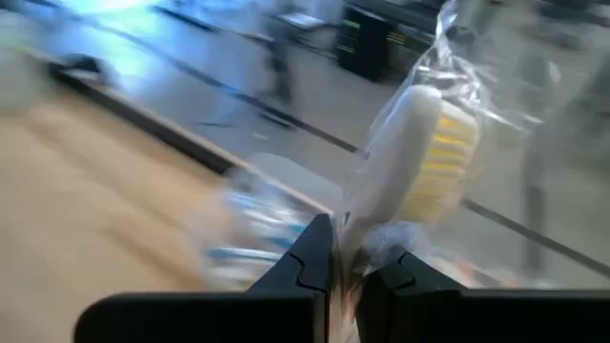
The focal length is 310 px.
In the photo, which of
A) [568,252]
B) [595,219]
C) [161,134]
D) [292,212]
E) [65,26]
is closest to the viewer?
[292,212]

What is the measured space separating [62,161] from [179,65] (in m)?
2.242

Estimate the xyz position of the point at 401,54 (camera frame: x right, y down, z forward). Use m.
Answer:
(0.807, -1.034, 2.732)

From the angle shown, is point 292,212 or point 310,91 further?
point 310,91

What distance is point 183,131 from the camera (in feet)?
1.475

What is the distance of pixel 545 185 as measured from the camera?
2.037 metres

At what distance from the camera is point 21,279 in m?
0.282

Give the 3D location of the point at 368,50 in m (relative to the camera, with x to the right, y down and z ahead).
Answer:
(0.508, -1.062, 2.719)

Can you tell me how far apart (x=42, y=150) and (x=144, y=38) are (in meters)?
2.642

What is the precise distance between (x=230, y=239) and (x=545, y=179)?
8.008 feet

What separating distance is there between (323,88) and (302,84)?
17.1 centimetres

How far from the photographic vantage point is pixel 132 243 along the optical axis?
327 millimetres

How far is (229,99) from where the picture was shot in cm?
212.4

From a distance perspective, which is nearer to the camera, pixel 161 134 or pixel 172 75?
pixel 161 134

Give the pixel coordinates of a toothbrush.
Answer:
(418, 143)

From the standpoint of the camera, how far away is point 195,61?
2441 mm

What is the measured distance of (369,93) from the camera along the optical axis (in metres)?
2.560

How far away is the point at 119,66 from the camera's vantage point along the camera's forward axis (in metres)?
2.197
